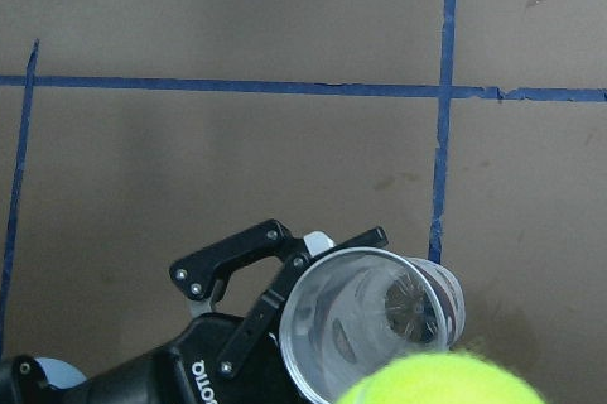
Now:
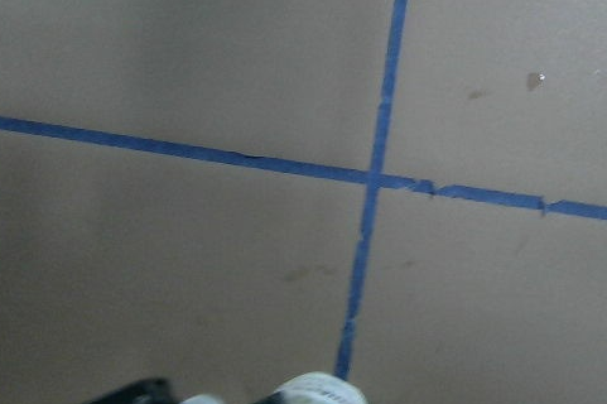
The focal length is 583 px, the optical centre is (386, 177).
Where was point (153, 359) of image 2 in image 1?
[269, 267]
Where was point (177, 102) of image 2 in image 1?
[267, 46]
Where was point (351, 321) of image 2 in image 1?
[438, 219]
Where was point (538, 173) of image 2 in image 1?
[599, 67]
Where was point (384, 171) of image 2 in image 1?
[453, 83]
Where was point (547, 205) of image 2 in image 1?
out of view
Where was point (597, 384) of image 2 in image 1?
out of view
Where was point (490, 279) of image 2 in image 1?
[562, 170]
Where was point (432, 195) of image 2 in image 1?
[500, 99]
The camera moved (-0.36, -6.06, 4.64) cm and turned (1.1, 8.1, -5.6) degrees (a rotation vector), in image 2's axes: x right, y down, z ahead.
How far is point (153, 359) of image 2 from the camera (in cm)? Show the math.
Match in image 1: (269, 267)
Lens distortion: small
Without the rotation = (269, 267) rotated by (-1.1, -8.1, 5.6) degrees = (170, 266)
Parallax in y = 266 - 359 = -93 px
Pixels from centre = 266 - 177 = 89 px
Depth = (focal length * move down - pixels from centre * move ahead) / parallax = (583 * (-6.06) - 89 * 4.64) / (-93) = (-3532.98 - 412.96) / (-93) = -3945.94 / (-93) = 42.4 cm
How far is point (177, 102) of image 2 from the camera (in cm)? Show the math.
Match in image 1: (267, 46)
Lens distortion: small
Without the rotation = (267, 46) rotated by (-1.1, -8.1, 5.6) degrees = (192, 37)
Parallax in y = 37 - 102 = -65 px
Pixels from centre = 37 - 177 = -140 px
Depth = (focal length * move down - pixels from centre * move ahead) / parallax = (583 * (-6.06) - (-140) * 4.64) / (-65) = (-3532.98 - (-649.6)) / (-65) = -2883.38 / (-65) = 44.4 cm
